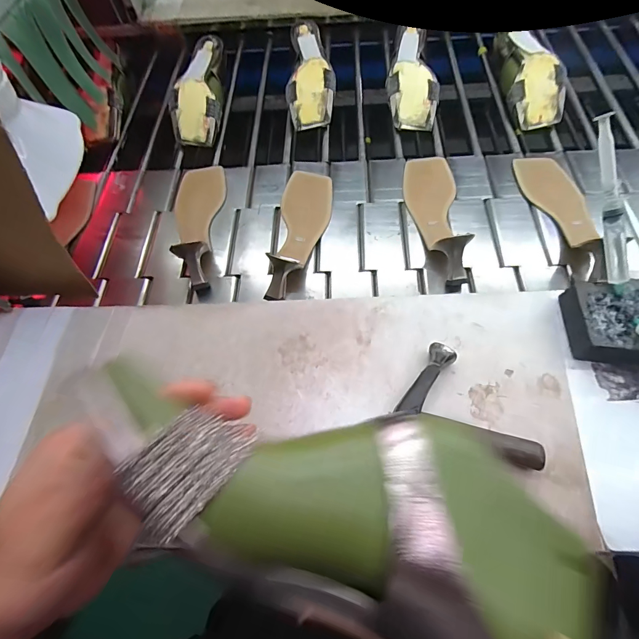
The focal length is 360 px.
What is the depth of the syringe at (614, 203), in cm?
34.2
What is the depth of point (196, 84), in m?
0.620
